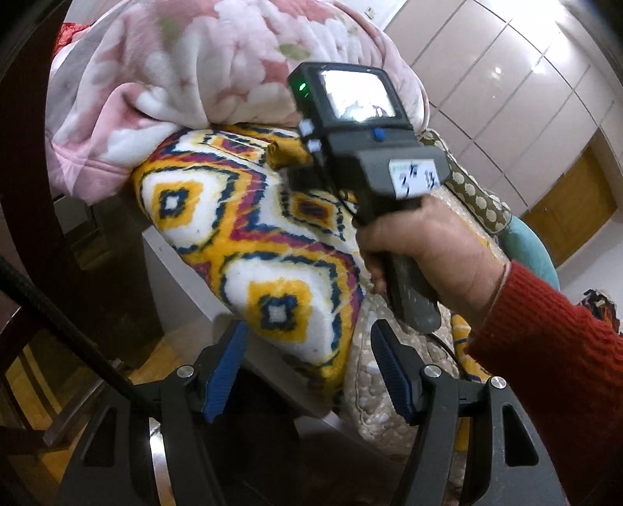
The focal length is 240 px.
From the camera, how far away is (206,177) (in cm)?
18.9

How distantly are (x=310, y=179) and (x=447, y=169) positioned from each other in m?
0.107

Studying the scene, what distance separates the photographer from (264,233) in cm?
18.4

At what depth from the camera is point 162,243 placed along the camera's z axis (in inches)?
9.22

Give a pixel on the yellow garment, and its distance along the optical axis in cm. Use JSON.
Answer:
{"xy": [286, 154], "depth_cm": 24.5}

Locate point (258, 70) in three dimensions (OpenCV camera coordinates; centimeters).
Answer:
(-6.0, -22.3, 21.0)

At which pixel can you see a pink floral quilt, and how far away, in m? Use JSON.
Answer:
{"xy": [187, 74], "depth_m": 0.159}

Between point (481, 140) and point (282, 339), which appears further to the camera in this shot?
point (481, 140)

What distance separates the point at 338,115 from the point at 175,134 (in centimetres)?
17.8

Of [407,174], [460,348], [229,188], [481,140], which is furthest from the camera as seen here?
[481,140]

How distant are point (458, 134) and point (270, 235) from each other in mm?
2329

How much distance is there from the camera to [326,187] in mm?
167

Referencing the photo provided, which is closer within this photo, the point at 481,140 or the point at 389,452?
the point at 389,452

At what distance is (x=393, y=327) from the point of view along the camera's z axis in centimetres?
18.5

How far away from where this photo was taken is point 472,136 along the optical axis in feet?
5.226

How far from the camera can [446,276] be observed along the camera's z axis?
15.1 cm

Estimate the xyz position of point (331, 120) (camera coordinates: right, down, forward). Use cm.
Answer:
(1.5, -10.0, 14.9)

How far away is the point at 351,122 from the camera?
0.153 m

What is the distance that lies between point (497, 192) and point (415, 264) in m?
2.402
